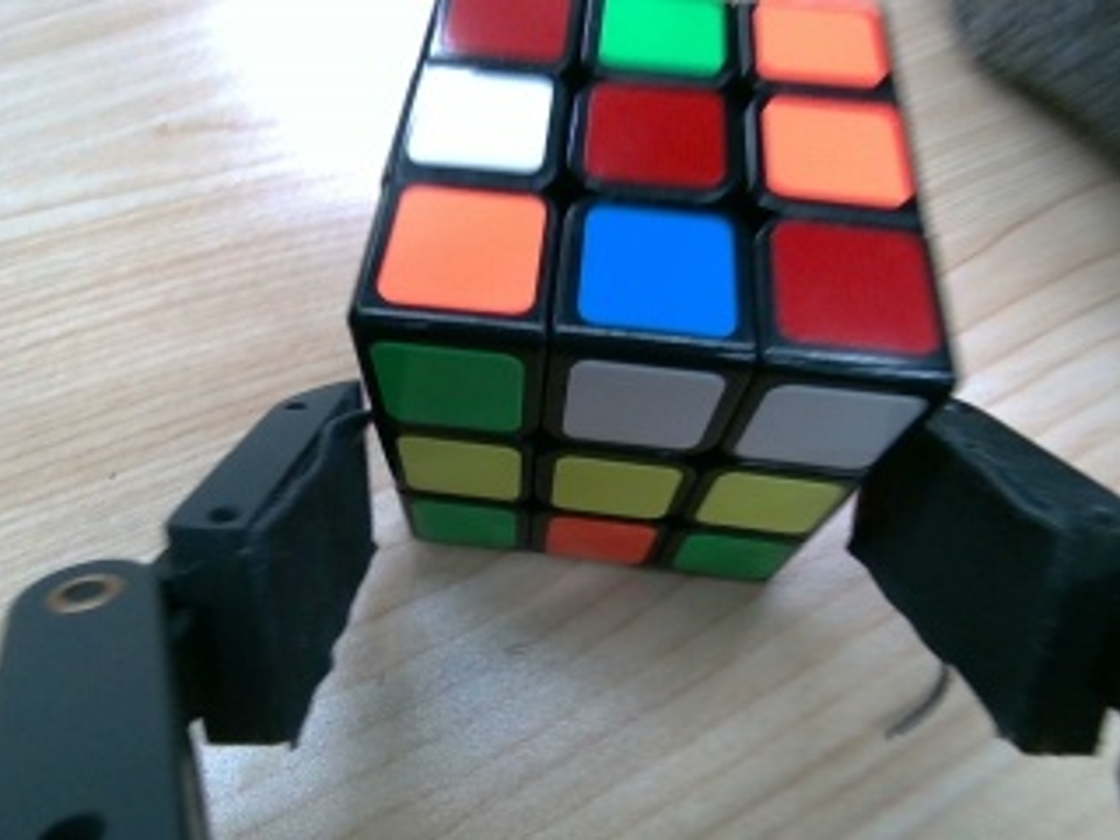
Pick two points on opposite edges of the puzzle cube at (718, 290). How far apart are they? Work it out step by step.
Real size ≈ 4.9 cm
Opposite edges: (358, 290), (936, 290)
Size in the image = 936 - 358 = 578 px
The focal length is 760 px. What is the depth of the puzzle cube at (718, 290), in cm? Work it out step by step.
Depth = focal length · real size / size in the image = 760 · 4.9 / 578 = 6.4 cm
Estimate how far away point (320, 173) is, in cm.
15.5
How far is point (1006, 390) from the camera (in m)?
0.133
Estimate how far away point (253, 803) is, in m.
0.100
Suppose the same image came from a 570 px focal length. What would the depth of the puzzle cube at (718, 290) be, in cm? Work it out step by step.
Depth = focal length · real size / size in the image = 570 · 4.9 / 578 = 4.8 cm
